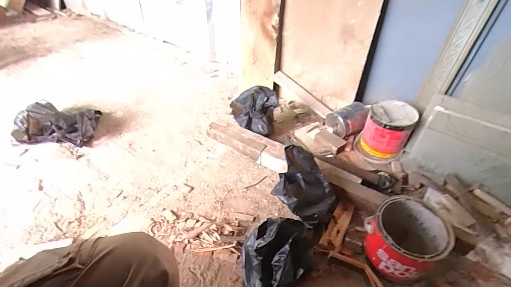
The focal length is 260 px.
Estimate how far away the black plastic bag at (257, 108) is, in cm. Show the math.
Edge pixels: (260, 85), (260, 135)
Actual span ~ 17.9 cm
Span in pixels = 135 - 85 = 50 px
Depth = focal length * actual span / span in pixels = 260 * 17.9 / 50 = 93.1 cm
